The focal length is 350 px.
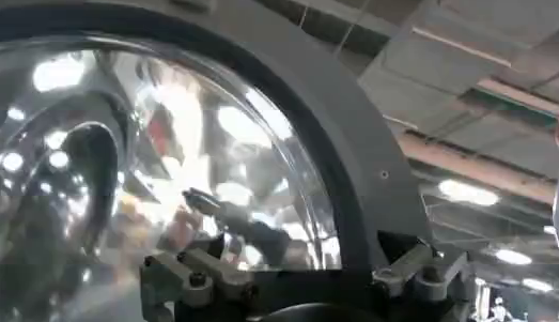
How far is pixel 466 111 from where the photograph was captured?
235.44 inches

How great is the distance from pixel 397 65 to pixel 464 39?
89.5 cm

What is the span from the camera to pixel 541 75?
4.899 meters

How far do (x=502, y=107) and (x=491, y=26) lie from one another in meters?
2.761

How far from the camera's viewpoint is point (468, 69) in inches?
154.68

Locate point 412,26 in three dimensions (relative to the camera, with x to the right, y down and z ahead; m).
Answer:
(1.435, -1.457, 3.750)

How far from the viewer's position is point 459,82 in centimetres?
422.0

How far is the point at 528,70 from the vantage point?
4876 millimetres

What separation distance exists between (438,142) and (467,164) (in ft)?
2.580

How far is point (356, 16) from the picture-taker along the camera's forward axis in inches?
177.97

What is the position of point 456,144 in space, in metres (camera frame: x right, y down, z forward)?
(3.604, -0.326, 7.038)

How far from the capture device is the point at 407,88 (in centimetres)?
468.3

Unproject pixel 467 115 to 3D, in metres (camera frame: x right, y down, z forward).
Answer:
(3.286, -0.803, 6.038)

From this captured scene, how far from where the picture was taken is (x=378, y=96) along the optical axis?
202.29 inches

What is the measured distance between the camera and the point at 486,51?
11.870ft
